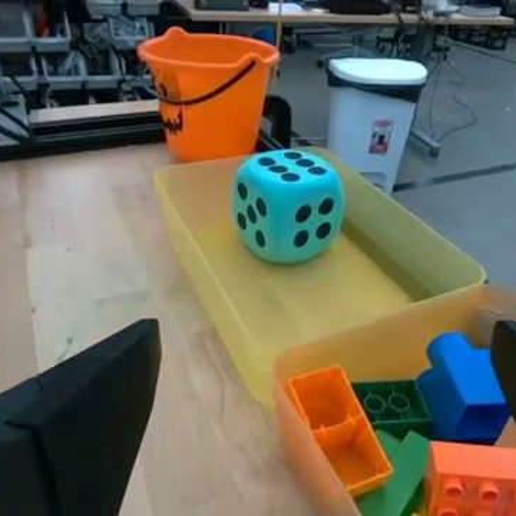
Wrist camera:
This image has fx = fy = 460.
how far till the fingertips are even with the cyan die seen at (x=288, y=191)
Measure in cm. Tell me briefly.

The cyan die seen at (x=288, y=191): 29.2 centimeters.

What is the remaining forward travel for the fingers to reach the green plastic building brick seen at (x=393, y=403) in cm? Tell me briefly.

Still 15.1 centimeters.

How far to the side of the end effector does the yellow tray seen at (x=390, y=265) lie in cm? Answer in a sentence.

My estimate is 8.5 centimeters to the right.

Would you say the orange brick seen at (x=486, y=479) is less than 33 centimeters from the gripper's fingertips? Yes or no?

Yes

